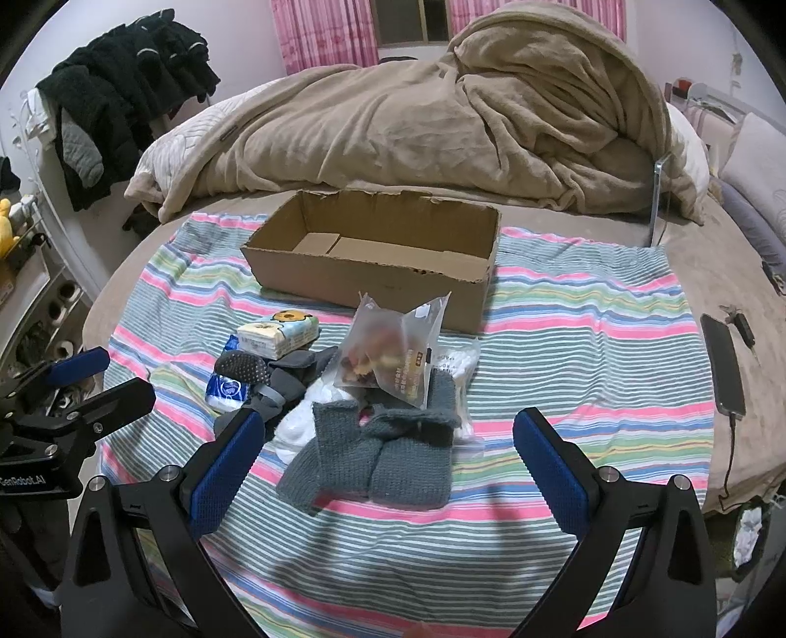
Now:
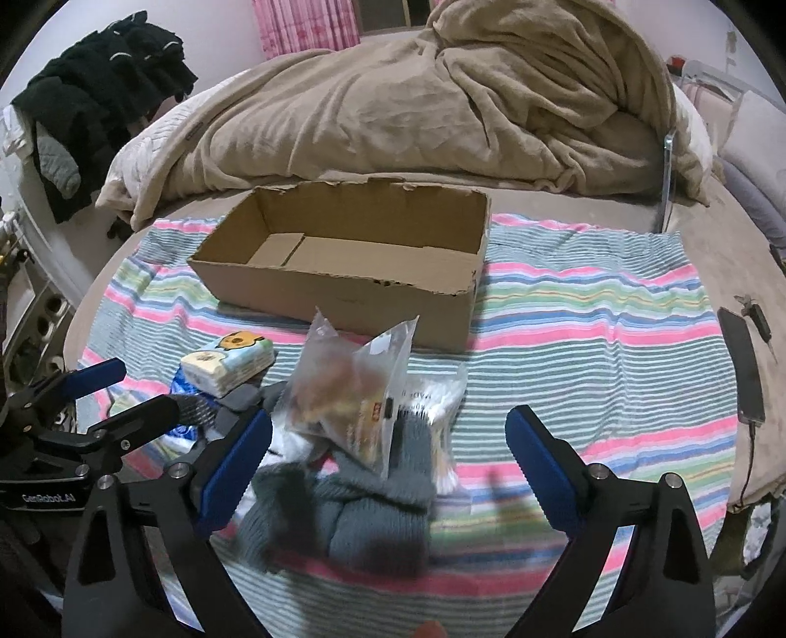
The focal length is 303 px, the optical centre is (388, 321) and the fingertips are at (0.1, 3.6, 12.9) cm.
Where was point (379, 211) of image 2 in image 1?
[407, 219]
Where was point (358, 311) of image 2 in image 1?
[396, 296]
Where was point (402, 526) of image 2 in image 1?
[431, 462]
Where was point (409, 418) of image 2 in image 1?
[438, 373]
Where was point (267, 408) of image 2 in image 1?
[317, 370]
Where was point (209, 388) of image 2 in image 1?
[266, 352]
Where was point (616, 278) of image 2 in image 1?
[604, 282]
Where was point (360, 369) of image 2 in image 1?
[407, 328]
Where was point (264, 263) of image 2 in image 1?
[313, 252]
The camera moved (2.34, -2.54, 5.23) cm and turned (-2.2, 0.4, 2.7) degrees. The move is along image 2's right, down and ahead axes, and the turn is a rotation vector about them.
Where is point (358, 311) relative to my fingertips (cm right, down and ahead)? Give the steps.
Match in image 1: (396, 296)
Lens distortion: small
Corrected for the turn = (396, 296) rotated by (2.2, -0.4, -2.7) degrees = (392, 284)
Shift in x = 392 - 358 = 34 px
Pixels from centre = 392 - 388 = 4 px
Depth = (focal length · move right - pixels from centre · move ahead) / shift = (303 · 2.34 - 4 · 5.23) / 34 = (709.02 - 20.92) / 34 = 688.1 / 34 = 20.2 cm
Right of the camera = (x - centre x) · depth / focal length = (358 - 388) · 20.2 / 303 = -2.0 cm
Down from the camera = (y - centre y) · depth / focal length = (311 - 321) · 20.2 / 303 = -0.7 cm
From the fingertips = (right, down, depth) - fingertips = (-2.0, -0.7, 20.2) - (0.1, 3.6, 12.9) = (-2.1, -4.3, 7.3) cm
Is that point where the fingertips would close? no
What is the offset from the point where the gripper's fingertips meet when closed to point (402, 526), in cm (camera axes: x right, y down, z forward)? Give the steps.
Match in image 1: (431, 462)
Lens distortion: too large to triangulate
Depth by eye ≈ 12.8 cm
Right of the camera ≈ 0.7 cm
Down from the camera ≈ 10.4 cm
From the fingertips = (right, down, depth) - fingertips = (0.7, 10.4, 12.8) - (0.1, 3.6, 12.9) = (0.6, 6.8, -0.1) cm
Is that point where the fingertips would close? no
